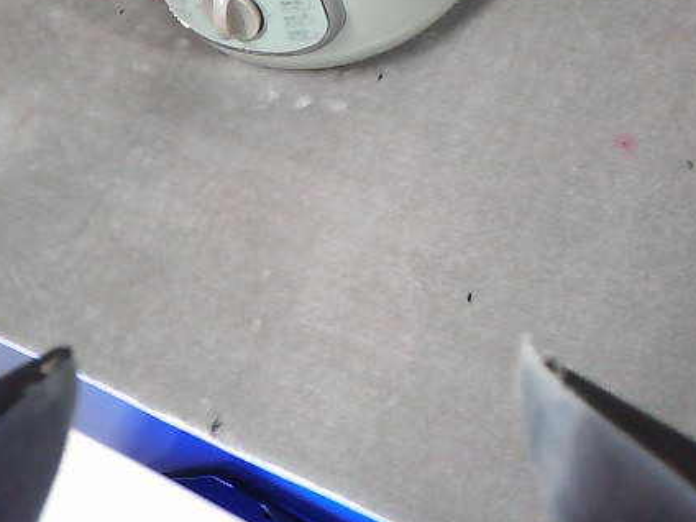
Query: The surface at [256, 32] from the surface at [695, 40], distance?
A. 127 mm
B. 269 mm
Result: B
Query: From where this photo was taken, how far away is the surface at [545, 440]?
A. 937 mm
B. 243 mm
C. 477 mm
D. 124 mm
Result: D
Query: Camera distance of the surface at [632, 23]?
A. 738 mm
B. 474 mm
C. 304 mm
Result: B
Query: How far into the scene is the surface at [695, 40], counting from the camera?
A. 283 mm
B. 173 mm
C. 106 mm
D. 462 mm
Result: D
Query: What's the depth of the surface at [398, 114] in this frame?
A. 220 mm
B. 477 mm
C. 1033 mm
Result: B
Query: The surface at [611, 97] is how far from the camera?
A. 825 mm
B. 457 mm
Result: B
